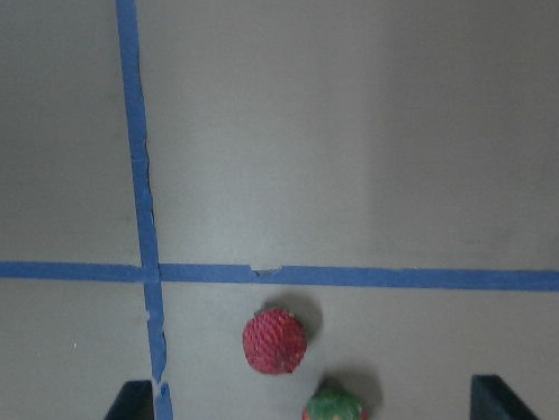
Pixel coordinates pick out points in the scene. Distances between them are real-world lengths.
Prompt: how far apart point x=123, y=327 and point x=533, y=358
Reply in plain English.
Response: In the real scene, point x=123, y=327 and point x=533, y=358 are separated by 21.0 cm, point to point.

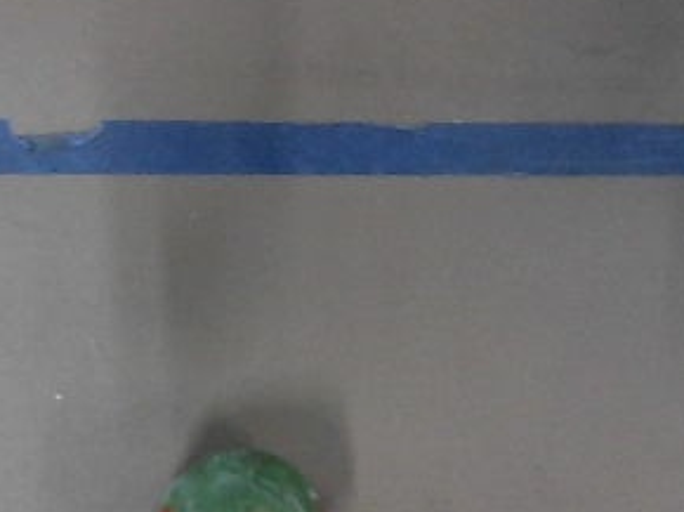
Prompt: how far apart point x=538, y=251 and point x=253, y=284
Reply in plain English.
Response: In the real scene, point x=538, y=251 and point x=253, y=284 are separated by 5.5 cm, point to point.

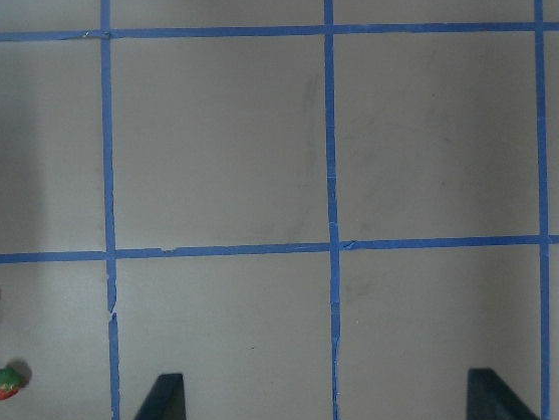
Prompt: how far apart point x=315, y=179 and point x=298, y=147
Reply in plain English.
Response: In the real scene, point x=315, y=179 and point x=298, y=147 are separated by 4.0 cm, point to point.

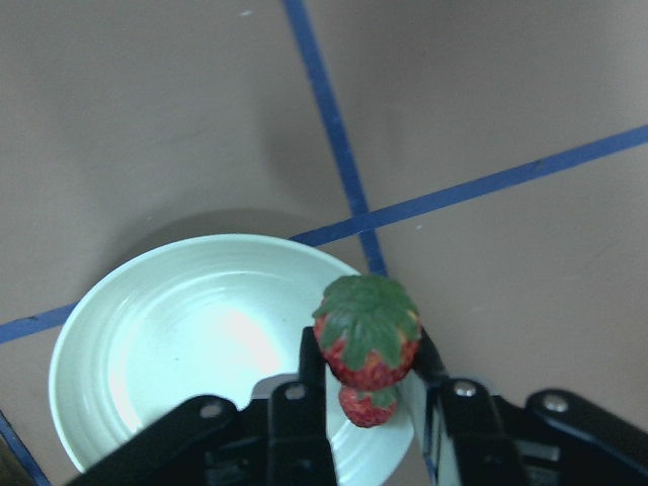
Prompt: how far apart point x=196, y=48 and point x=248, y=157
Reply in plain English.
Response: In the real scene, point x=196, y=48 and point x=248, y=157 are separated by 5.5 cm, point to point.

